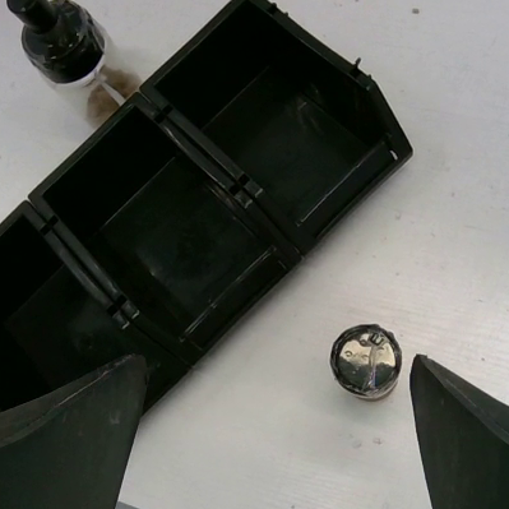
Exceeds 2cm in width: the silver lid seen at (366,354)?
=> yes
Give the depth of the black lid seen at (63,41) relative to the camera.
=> 36.9cm
